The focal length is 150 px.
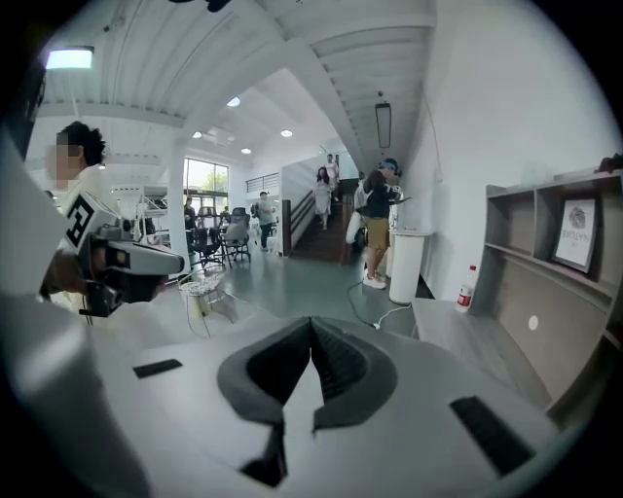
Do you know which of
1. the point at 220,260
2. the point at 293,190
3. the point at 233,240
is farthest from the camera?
the point at 293,190

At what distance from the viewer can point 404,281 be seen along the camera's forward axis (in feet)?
4.249

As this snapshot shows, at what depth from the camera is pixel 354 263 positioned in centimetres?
279.1

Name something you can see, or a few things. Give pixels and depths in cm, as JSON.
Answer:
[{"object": "white bin", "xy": [405, 265], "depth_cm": 128.3}]

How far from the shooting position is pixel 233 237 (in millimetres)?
2410

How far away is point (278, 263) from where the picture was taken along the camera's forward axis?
2866 mm

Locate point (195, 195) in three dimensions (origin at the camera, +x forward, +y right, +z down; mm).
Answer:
(4778, -4600, -2077)

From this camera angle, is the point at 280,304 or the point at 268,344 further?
the point at 280,304

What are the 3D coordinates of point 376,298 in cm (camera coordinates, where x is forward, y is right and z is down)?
(148.1, 71.0, 55.6)

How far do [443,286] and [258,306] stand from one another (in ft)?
5.898

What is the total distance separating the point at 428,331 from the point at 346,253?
2217 mm

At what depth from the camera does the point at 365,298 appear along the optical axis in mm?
1505

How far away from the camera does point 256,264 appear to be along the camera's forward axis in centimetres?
277.3

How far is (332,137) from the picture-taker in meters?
5.247

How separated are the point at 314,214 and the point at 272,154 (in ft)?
13.453

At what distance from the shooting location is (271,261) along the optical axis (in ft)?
9.858

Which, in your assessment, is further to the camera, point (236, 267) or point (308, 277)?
point (236, 267)

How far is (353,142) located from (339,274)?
2.569 meters
